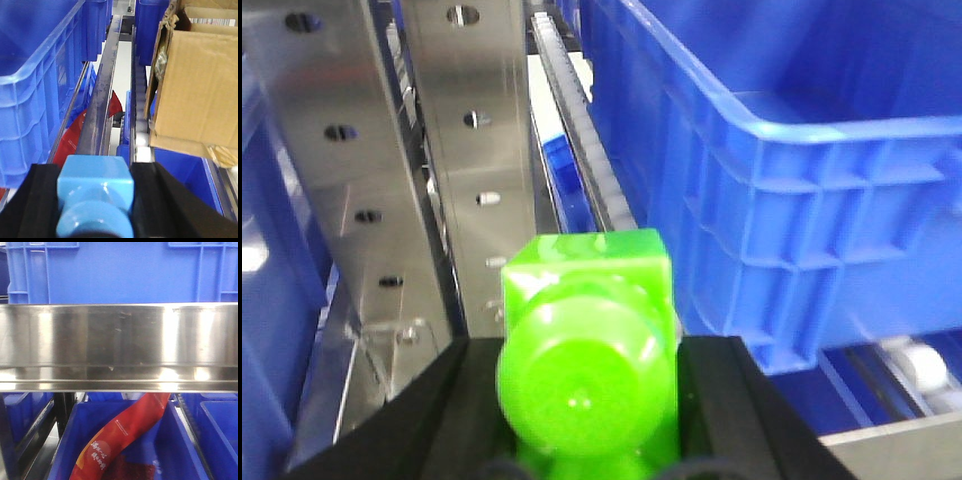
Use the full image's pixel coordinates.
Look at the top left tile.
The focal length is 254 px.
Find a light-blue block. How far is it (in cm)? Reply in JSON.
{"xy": [94, 177], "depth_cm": 9.4}
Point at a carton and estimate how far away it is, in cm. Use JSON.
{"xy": [205, 80], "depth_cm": 30.9}
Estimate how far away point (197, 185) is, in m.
0.843
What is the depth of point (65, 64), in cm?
45.1
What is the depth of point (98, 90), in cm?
50.4
